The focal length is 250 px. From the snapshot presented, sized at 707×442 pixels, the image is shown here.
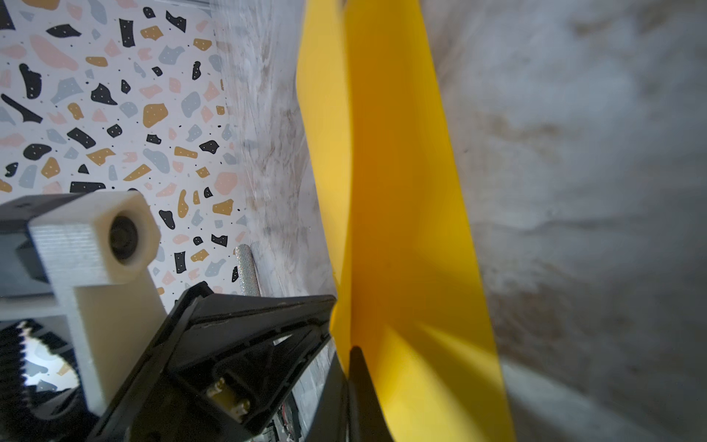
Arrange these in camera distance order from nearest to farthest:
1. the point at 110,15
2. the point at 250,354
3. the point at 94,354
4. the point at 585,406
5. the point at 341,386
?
the point at 585,406 < the point at 341,386 < the point at 94,354 < the point at 250,354 < the point at 110,15

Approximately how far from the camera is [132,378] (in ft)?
0.371

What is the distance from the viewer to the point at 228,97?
528 millimetres

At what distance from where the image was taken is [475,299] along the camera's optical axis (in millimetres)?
66

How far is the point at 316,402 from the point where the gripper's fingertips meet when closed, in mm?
212

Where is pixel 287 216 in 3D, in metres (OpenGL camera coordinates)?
(-0.059, 0.002, -0.238)

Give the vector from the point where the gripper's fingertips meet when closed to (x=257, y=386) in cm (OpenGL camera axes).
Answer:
(-4.9, -3.6, -4.2)

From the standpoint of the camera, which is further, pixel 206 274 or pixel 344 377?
pixel 206 274

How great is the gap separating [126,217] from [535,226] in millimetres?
148

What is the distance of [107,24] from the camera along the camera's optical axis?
531 millimetres

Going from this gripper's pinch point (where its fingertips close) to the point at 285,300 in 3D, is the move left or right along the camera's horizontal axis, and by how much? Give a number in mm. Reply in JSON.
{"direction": "left", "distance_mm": 34}

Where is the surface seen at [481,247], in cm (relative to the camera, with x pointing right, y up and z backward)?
(3.4, -0.7, -6.3)

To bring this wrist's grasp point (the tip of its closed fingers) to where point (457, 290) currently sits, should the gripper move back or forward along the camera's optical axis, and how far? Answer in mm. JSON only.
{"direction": "back", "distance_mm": 24}

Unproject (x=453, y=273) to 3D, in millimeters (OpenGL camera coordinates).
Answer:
(29, -14, -70)

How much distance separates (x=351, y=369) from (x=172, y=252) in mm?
717

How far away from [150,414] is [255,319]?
49 mm

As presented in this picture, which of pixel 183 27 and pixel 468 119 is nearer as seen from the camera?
pixel 468 119

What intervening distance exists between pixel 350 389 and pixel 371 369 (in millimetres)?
38

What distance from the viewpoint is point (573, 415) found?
0.051m

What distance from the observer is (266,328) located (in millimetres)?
123

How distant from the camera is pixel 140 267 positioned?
0.111 metres

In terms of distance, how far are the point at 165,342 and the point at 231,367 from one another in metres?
0.035

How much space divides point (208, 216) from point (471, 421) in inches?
28.32

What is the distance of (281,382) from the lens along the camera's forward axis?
5.28 inches

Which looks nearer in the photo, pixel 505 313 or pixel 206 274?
pixel 505 313

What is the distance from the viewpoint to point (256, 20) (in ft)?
0.716

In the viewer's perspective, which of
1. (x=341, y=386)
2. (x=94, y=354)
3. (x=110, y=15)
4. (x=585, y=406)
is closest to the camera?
(x=585, y=406)
